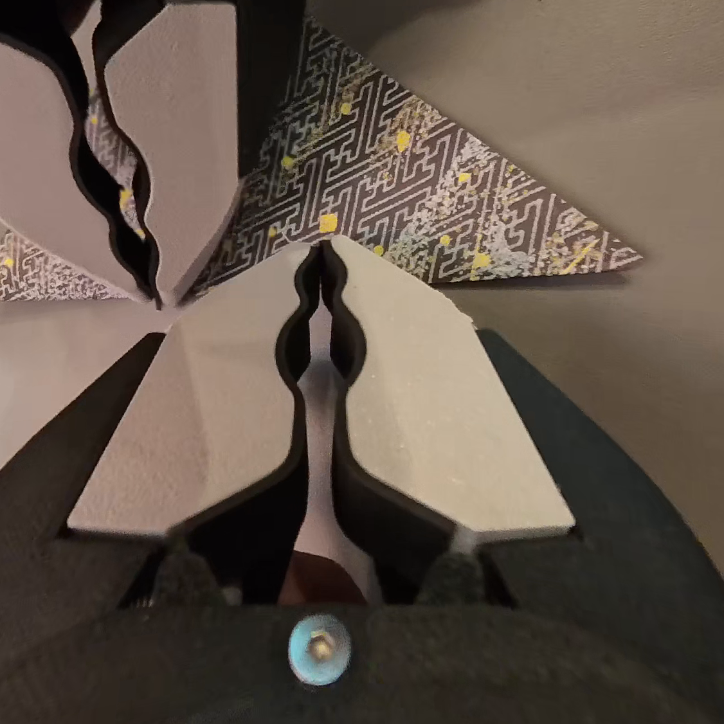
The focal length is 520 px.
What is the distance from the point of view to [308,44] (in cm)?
13.8

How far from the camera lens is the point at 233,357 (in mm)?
87

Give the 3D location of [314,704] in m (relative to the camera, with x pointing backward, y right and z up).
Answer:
(-0.050, -0.005, -0.029)

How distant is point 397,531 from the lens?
0.072 meters

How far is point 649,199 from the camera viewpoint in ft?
0.385

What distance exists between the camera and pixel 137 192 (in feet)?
0.389

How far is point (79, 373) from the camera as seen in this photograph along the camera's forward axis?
0.176m

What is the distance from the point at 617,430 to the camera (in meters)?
0.124

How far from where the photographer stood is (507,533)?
0.068 metres

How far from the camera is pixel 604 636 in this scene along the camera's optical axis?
60 millimetres

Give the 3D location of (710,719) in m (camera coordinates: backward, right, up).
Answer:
(-0.056, 0.031, -0.032)
